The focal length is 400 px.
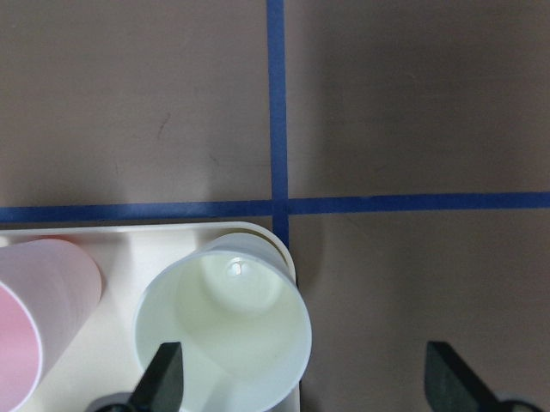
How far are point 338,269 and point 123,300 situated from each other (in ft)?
0.454

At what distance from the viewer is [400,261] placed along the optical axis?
0.250 metres

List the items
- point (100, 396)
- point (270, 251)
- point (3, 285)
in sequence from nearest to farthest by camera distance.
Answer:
point (3, 285)
point (270, 251)
point (100, 396)

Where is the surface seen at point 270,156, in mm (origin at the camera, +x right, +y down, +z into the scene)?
(-4, -31, 240)

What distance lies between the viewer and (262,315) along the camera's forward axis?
0.254 m

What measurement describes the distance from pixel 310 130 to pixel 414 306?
0.426ft

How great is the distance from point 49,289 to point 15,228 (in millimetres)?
85

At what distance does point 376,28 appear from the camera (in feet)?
0.748

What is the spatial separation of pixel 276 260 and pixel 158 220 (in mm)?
87

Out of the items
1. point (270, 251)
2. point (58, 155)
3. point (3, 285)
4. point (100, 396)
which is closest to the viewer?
point (3, 285)

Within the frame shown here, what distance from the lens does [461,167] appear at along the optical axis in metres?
0.240

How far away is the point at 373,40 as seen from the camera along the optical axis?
0.751ft

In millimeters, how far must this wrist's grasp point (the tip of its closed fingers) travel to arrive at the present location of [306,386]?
122

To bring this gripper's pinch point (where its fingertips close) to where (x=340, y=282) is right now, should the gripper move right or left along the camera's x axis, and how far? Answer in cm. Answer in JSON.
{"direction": "right", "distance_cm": 2.8}

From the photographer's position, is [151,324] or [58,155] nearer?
[151,324]

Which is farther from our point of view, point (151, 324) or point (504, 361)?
point (504, 361)

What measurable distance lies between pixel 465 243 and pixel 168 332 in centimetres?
18.2

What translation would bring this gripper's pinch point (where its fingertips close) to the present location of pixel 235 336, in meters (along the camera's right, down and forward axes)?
(-0.037, 0.021, 0.081)

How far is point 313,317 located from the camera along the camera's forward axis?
257 mm

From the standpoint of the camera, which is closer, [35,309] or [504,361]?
[35,309]

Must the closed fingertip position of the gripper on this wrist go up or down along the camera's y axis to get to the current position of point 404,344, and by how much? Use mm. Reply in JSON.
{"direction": "down", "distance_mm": 32}

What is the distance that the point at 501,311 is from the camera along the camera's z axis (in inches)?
10.00

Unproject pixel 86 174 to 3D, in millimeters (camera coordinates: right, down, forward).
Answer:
(-117, -20, 243)

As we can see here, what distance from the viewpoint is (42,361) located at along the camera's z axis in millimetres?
173

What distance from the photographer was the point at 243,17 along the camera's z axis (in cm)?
22.8

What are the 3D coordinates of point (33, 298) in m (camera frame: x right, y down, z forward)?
(-0.108, 0.040, 0.176)

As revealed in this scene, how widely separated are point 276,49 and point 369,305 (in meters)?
0.167
